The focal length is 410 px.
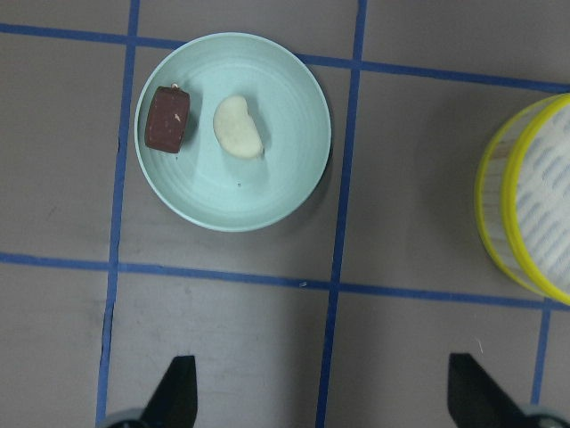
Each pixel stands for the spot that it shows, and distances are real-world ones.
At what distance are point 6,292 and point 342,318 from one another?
364 millimetres

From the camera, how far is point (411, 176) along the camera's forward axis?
452mm

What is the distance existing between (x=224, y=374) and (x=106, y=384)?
12.9cm

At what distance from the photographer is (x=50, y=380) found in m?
0.446

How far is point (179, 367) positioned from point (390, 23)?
16.84 inches

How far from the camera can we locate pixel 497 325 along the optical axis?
1.512ft

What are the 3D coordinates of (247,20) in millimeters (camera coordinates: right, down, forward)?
(-45, -206, 441)

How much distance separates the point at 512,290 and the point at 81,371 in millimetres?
483

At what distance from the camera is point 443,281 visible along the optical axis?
0.457 meters

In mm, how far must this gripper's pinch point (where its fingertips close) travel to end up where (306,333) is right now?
303

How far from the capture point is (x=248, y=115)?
407mm

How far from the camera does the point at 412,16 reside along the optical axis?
0.446 m

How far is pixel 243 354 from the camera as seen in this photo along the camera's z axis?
0.452 metres

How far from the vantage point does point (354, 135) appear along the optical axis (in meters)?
0.449

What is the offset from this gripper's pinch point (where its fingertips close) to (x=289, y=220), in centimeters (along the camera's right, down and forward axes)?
(-1.2, -5.0, 28.9)

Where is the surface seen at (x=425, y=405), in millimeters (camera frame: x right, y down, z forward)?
(153, 215, 461)

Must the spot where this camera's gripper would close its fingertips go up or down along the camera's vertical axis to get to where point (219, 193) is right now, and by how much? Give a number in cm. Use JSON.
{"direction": "up", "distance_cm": 8.0}

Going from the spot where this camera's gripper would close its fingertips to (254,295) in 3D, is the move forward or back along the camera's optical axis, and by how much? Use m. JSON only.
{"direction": "forward", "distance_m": 0.290}

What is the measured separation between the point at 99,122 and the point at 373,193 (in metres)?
0.305

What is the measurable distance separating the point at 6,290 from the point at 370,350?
40.1 cm

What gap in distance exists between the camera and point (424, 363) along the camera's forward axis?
0.460 meters

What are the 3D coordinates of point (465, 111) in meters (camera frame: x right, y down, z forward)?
(0.193, -0.112, 0.451)
